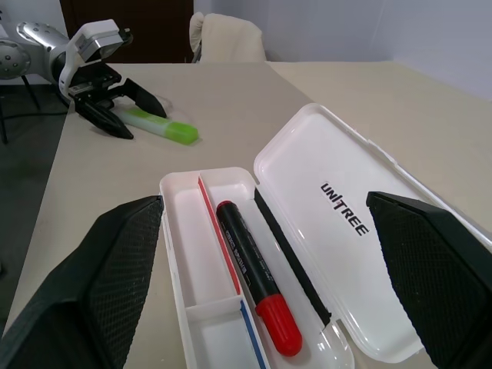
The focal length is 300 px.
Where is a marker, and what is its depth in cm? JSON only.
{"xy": [272, 307], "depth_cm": 19.7}
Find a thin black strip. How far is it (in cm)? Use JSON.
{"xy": [325, 315], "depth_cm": 20.2}
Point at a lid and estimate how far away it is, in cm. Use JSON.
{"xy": [318, 168], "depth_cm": 26.3}
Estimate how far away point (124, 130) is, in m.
0.364
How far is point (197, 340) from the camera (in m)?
0.191
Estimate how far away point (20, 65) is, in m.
0.356
